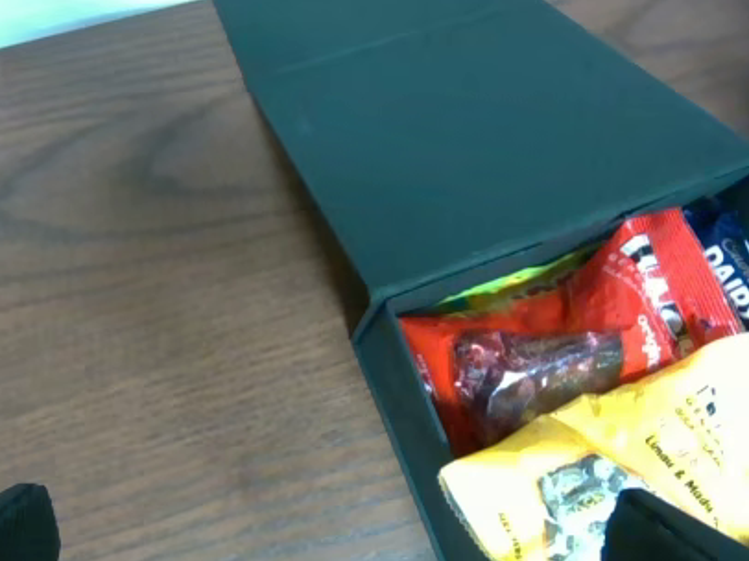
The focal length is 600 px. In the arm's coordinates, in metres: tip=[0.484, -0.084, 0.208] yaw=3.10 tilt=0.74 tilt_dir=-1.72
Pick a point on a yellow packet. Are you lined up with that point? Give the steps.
Yellow packet: at (666, 436)
Spot straight below the gripper: (283, 493)
Offset right in the picture ≈ 0.153 m
Offset up in the picture ≈ 0.024 m
Picture right, in the arm's axes = (cos(yaw), sin(yaw)) = (cos(3.10), sin(3.10)) = (-0.999, 0.042)
Picture up, in the arm's axes = (-sin(yaw), cos(yaw)) = (-0.042, -0.999)
Move = offset right × picture right + offset up × picture up = 0.153 × (-0.999, 0.042) + 0.024 × (-0.042, -0.999) = (-0.154, -0.018) m
Target = tip + move = (0.484, -0.084) + (-0.154, -0.018) = (0.330, -0.102) m
Length of the move = √((-0.154)² + (-0.018)²) = 0.155 m
Lined up (within 0.02 m)? 0.155 ≥ 0.02, so no
